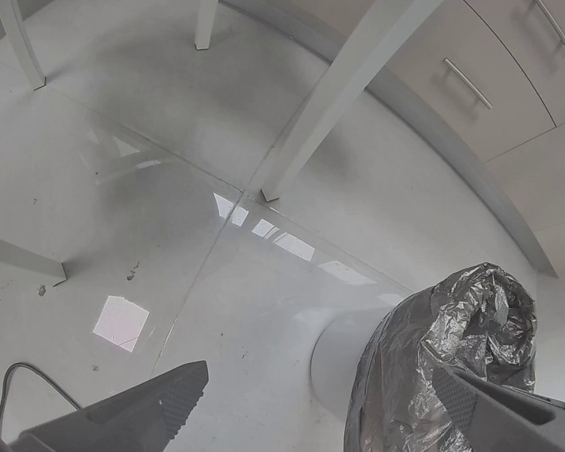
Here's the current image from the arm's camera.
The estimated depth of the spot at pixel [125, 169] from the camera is 33.2 cm.
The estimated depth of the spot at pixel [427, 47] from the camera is 38.4 cm.
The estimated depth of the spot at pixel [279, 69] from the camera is 50.1 cm.
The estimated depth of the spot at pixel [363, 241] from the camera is 43.6 cm.
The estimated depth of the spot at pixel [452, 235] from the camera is 54.8 cm.
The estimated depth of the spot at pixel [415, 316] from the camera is 15.3 cm.
